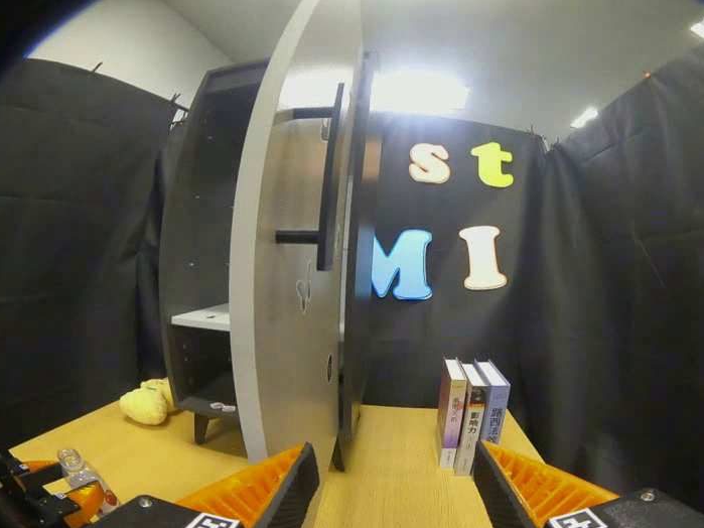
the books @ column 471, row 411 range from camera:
19.8 centimeters
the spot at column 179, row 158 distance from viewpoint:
31.4 centimeters
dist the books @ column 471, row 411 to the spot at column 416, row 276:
29.0 centimeters
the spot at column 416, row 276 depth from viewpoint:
47.0 centimeters
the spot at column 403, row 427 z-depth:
30.2 centimeters
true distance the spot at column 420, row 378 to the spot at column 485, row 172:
39.1 centimeters
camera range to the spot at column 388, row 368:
45.9 centimeters
